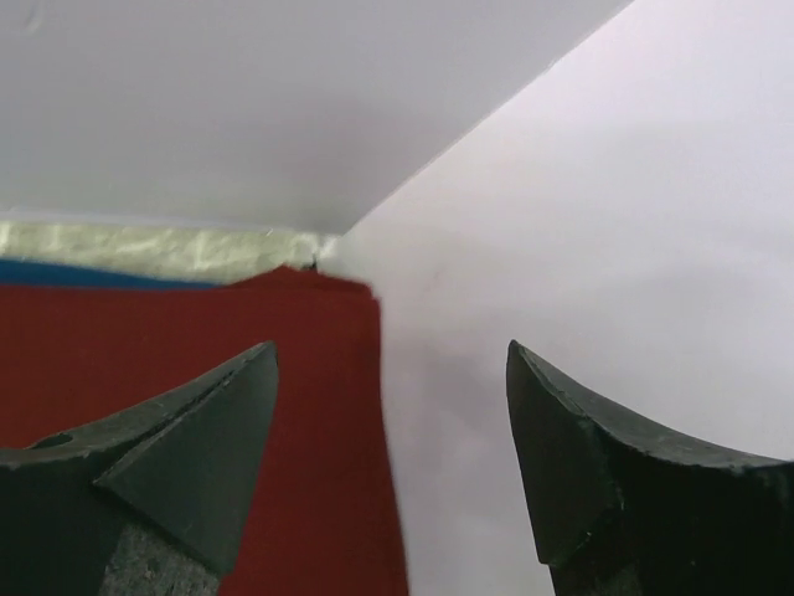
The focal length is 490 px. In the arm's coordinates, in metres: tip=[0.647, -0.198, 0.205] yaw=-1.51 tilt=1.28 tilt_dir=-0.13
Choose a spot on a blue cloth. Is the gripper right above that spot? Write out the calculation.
Blue cloth: pixel (15, 272)
Where the gripper would land: (249, 407)
Gap right in the picture ≈ -0.121 m
Gap up in the picture ≈ 0.056 m
Picture right, in the arm's axes = (cos(yaw), sin(yaw)) = (cos(-1.51), sin(-1.51)) = (0.061, -0.998)
Picture up, in the arm's axes = (-sin(yaw), cos(yaw)) = (0.998, 0.061)
Move = gap right * picture right + gap up * picture up = -0.121 * (0.061, -0.998) + 0.056 * (0.998, 0.061) = (0.049, 0.124) m
New position = tip + move = (0.647, -0.198) + (0.049, 0.124) = (0.696, -0.074) m
Length of the move = sqrt(0.049^2 + 0.124^2) = 0.133 m
Lined up (within 0.02 m)? 0.133 >= 0.02, so no
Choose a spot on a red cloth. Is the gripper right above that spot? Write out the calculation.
Red cloth: pixel (87, 353)
Where the gripper would land: (249, 407)
Gap right in the picture ≈ -0.083 m
Gap up in the picture ≈ 0.020 m
Picture right, in the arm's axes = (cos(yaw), sin(yaw)) = (cos(-1.51), sin(-1.51)) = (0.061, -0.998)
Picture up, in the arm's axes = (-sin(yaw), cos(yaw)) = (0.998, 0.061)
Move = gap right * picture right + gap up * picture up = -0.083 * (0.061, -0.998) + 0.020 * (0.998, 0.061) = (0.015, 0.084) m
New position = tip + move = (0.647, -0.198) + (0.015, 0.084) = (0.662, -0.114) m
Length of the move = sqrt(0.015^2 + 0.084^2) = 0.085 m
Lined up (within 0.02 m)? 0.085 >= 0.02, so no
